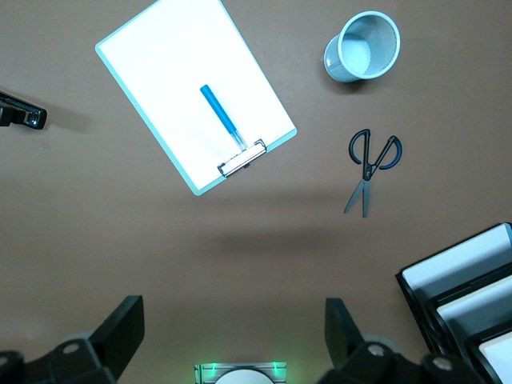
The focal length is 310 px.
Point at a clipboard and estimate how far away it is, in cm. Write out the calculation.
Pixel: (173, 72)
Edges: (143, 120), (251, 52)
Size in the image = √((251 - 143)² + (120 - 52)²) = 128 px
Physical size ≈ 22.3 cm
Depth = focal length × physical size / size in the image = 310 × 22.3 / 128 = 54.0 cm
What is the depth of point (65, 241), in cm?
59.1
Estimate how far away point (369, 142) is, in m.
0.56
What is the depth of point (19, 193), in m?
0.57
